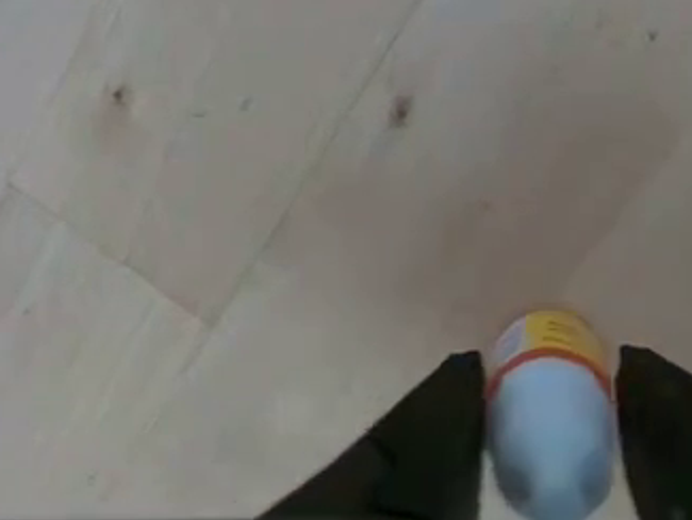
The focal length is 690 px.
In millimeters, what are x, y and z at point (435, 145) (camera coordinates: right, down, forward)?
(16, -20, 120)

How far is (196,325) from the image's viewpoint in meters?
0.143

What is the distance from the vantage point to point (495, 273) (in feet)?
0.400

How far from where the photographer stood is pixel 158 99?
13.4 centimetres

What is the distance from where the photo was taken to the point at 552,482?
0.267 ft

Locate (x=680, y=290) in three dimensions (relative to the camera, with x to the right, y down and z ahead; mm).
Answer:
(58, 6, 112)

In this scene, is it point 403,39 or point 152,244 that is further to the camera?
point 152,244

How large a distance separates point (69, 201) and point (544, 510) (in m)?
0.107

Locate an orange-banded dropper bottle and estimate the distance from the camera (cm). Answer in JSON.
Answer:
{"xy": [552, 414], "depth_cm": 8.5}

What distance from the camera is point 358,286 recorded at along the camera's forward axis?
0.130 meters

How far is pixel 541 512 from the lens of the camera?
0.274ft

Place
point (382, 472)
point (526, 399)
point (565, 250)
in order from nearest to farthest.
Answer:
point (382, 472) → point (526, 399) → point (565, 250)

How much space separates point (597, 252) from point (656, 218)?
0.46 inches

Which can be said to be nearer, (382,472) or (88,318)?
(382,472)

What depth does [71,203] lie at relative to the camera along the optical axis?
144 millimetres

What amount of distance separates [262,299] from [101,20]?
5.8cm

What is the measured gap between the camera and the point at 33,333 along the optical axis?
0.506ft

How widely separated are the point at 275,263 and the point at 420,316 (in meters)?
0.029
